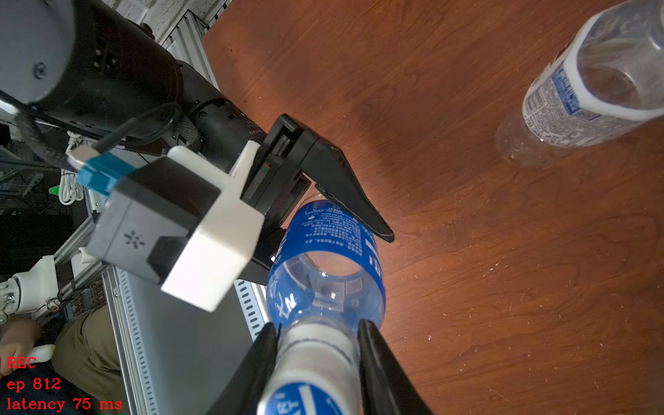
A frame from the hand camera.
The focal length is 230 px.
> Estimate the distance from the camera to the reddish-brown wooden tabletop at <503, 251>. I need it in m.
About 0.276 m.
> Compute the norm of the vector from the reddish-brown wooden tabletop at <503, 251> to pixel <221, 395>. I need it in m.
About 0.325 m.
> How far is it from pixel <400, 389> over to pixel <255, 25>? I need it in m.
About 0.537 m.
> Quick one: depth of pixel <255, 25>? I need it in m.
About 0.435 m.
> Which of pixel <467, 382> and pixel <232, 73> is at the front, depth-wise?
Pixel <467, 382>.
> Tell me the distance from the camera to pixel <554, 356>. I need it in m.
About 0.258 m.
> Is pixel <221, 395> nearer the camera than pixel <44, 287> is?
Yes.
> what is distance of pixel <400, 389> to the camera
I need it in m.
About 0.061 m.
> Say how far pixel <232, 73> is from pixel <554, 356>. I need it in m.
About 0.619 m.
